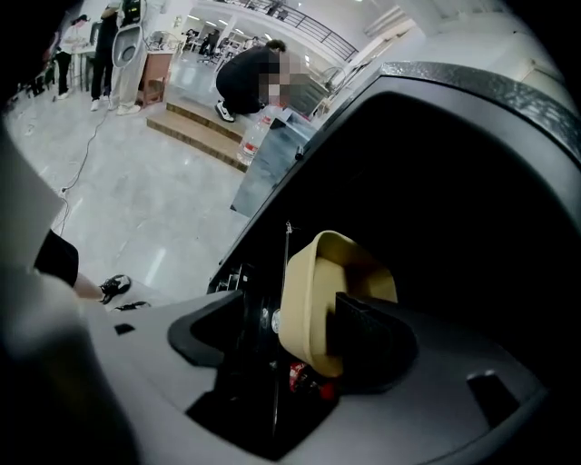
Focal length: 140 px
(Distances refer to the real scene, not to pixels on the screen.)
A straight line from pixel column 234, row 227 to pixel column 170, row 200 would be 0.557 m long.
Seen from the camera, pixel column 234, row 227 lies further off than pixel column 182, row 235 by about 0.250 m.
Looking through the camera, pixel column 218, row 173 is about 1.190 m away.
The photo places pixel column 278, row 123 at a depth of 0.583 m.
